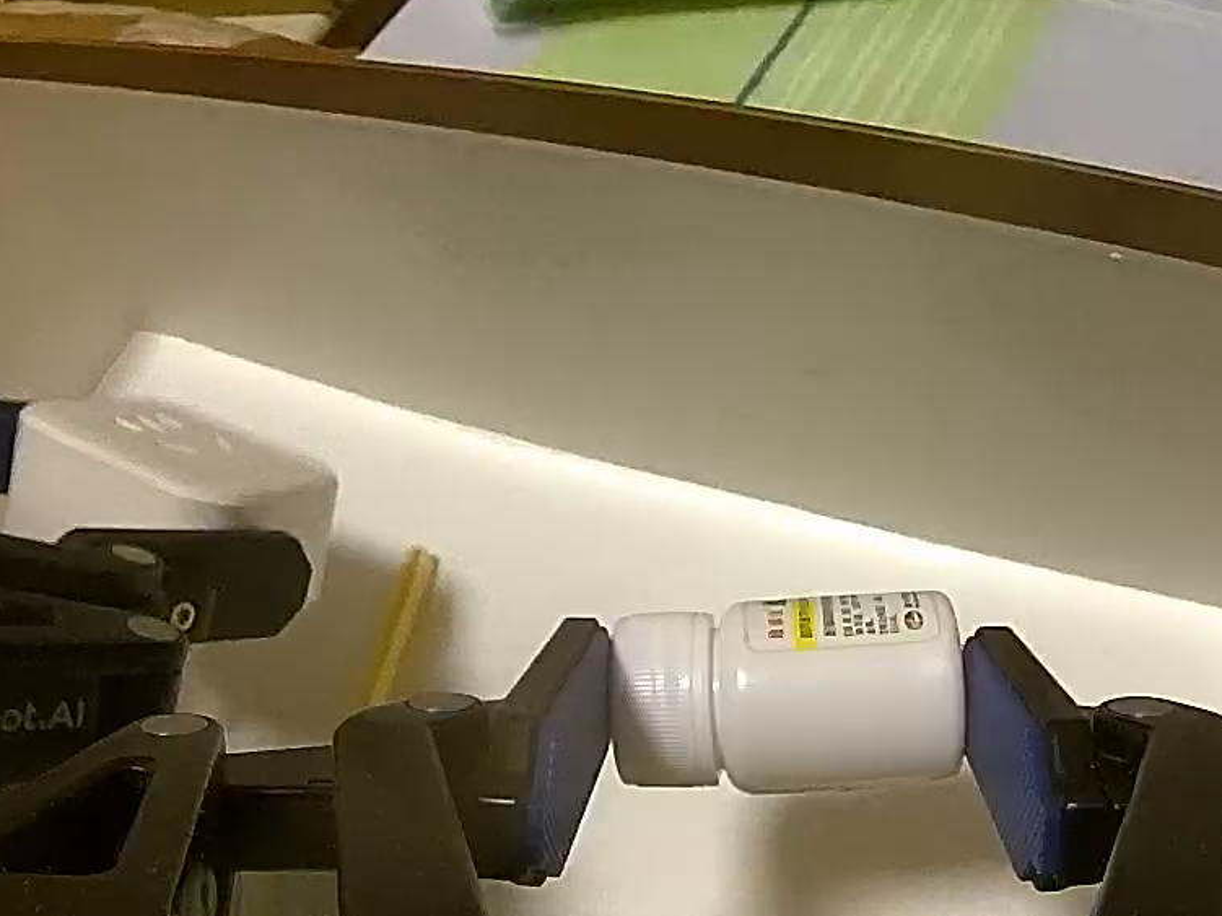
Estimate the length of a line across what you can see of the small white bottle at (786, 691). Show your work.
Real size ≈ 2.2 cm
Edges: (780, 600), (794, 790)
Size in the image = √((794 - 780)² + (790 - 600)²) = 191 px
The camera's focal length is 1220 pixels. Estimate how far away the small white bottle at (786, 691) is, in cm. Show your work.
Depth = focal length × real size / size in the image = 1220 × 2.2 / 191 = 14.1 cm
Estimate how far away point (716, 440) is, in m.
0.253
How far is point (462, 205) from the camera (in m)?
0.217
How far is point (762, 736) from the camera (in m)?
0.132
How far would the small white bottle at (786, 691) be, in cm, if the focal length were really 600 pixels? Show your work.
Depth = focal length × real size / size in the image = 600 × 2.2 / 191 = 6.9 cm
